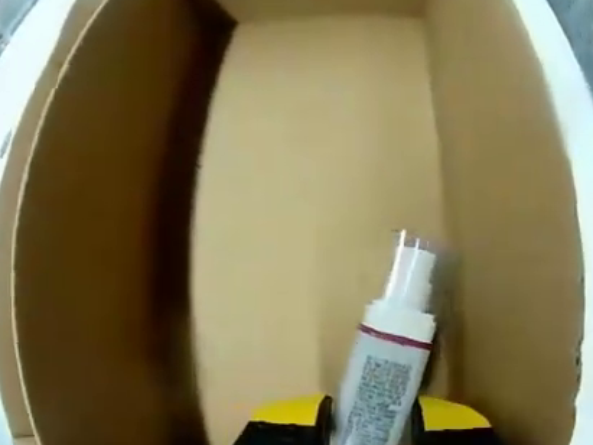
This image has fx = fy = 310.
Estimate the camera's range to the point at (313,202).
I'd say 5.6 inches.

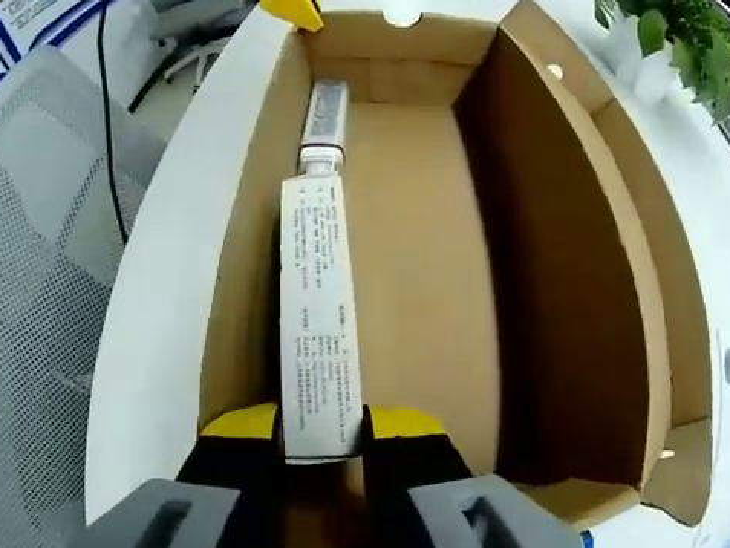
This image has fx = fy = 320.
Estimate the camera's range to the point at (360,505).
I'd say 5.2 inches.

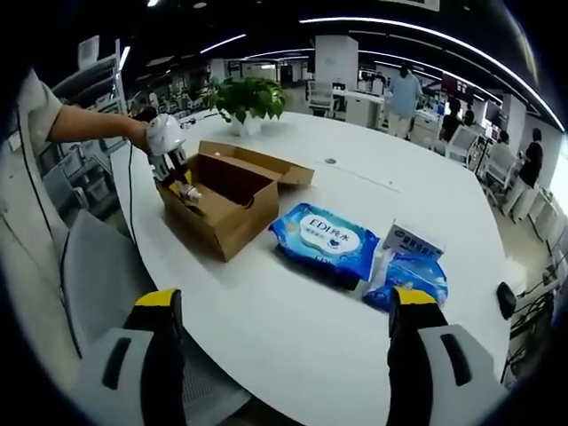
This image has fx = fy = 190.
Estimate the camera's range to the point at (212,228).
I'd say 10.3 inches.

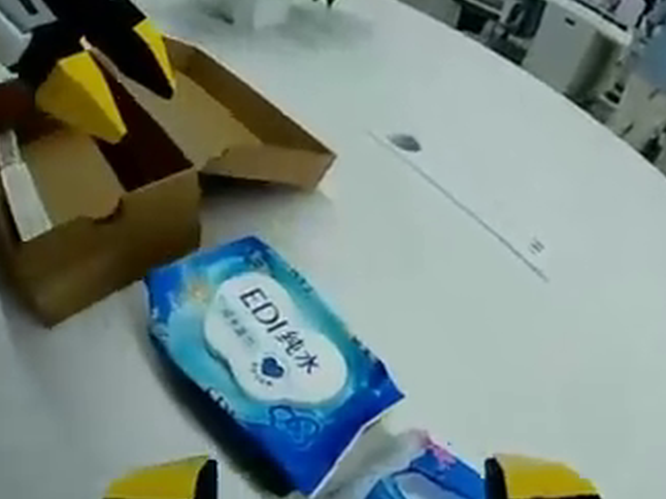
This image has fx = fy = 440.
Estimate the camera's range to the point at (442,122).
I'd say 24.4 inches.

